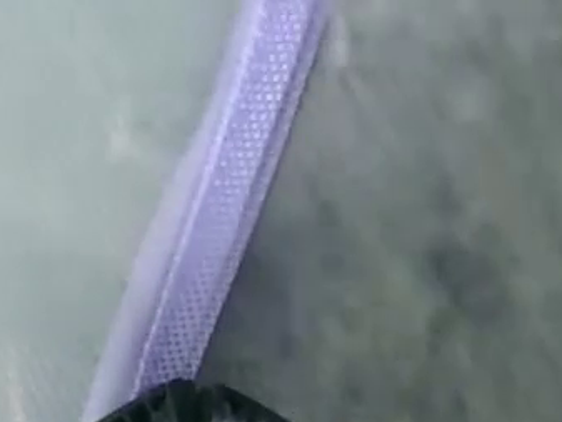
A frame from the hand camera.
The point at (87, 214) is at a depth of 4.9 in.
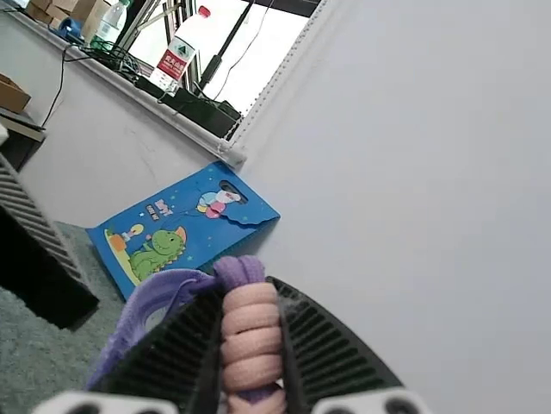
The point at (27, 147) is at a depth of 43.8 in.
